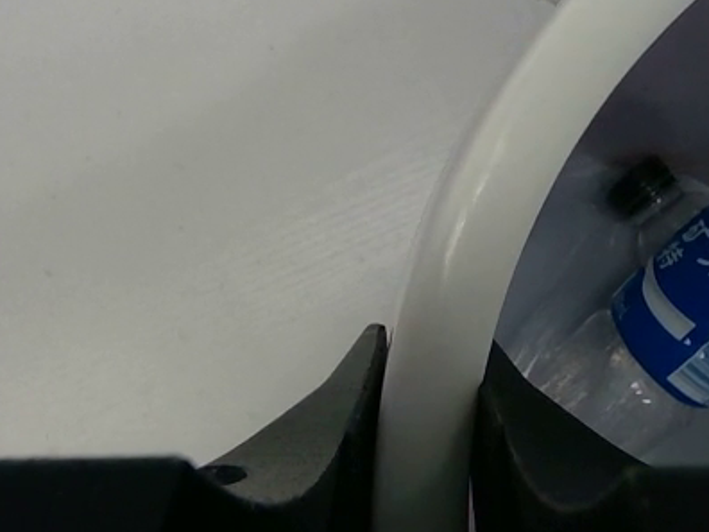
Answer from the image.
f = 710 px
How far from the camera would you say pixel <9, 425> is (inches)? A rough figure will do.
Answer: around 15 in
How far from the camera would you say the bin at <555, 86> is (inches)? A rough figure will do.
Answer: around 4 in
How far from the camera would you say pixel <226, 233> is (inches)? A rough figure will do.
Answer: around 15 in
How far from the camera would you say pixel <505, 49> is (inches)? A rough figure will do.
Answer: around 15 in
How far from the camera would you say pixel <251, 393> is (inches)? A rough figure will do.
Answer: around 15 in
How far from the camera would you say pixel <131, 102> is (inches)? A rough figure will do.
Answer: around 16 in
